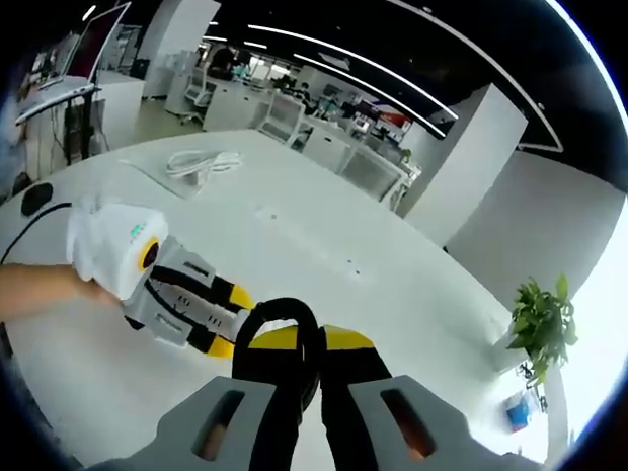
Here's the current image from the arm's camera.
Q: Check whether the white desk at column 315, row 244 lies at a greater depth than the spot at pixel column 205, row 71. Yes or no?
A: no
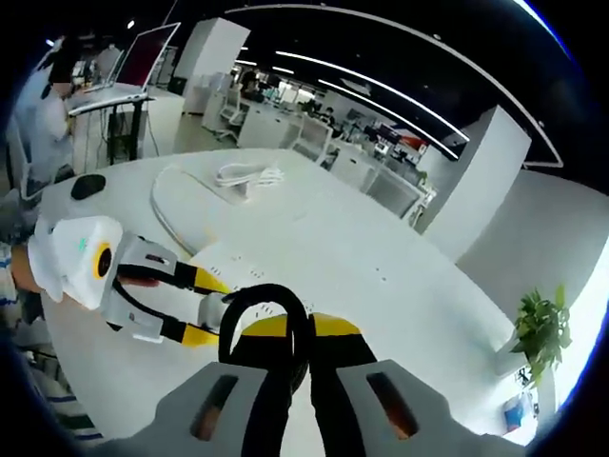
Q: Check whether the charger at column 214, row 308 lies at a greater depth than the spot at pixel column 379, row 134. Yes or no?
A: no
